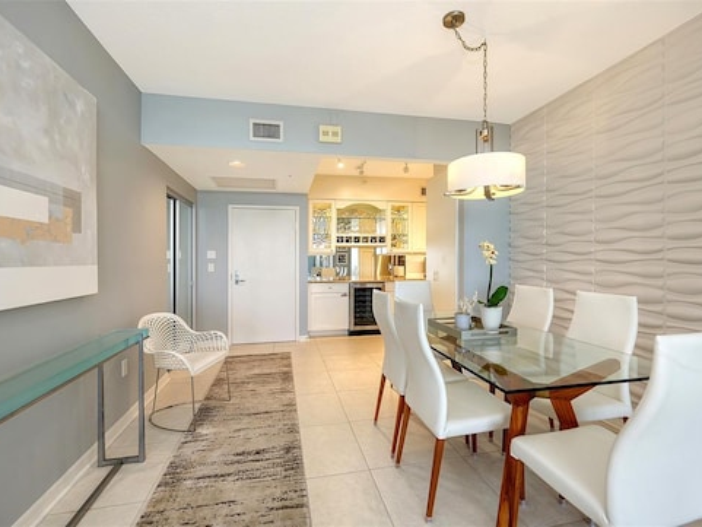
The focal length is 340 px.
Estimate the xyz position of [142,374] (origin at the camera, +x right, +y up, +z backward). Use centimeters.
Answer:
(-126, -67, -211)

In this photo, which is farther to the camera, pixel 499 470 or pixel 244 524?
pixel 499 470

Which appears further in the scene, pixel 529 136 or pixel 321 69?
pixel 529 136

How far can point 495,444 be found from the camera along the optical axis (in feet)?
7.37

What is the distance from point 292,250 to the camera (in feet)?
16.2

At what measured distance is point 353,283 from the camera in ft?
17.4

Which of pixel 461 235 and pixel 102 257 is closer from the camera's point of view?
pixel 102 257

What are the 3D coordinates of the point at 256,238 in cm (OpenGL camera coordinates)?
(-132, 35, -486)

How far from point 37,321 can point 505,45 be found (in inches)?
120

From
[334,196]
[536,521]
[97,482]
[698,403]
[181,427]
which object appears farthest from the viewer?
[334,196]

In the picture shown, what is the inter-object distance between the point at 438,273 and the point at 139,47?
348cm

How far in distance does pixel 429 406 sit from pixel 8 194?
2.02 m

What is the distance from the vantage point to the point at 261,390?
3152 millimetres

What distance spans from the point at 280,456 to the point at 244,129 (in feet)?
8.40

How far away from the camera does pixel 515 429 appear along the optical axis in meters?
1.50

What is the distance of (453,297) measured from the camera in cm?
376

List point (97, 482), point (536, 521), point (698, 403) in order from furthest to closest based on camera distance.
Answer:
point (97, 482)
point (536, 521)
point (698, 403)

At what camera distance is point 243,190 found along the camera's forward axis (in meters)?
4.69

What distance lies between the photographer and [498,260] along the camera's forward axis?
140 inches

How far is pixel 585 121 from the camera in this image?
2.71 meters

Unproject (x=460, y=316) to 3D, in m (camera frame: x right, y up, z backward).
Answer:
(0.75, -0.35, -2.30)

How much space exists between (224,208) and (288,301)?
158cm

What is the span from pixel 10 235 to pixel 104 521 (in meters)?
1.34
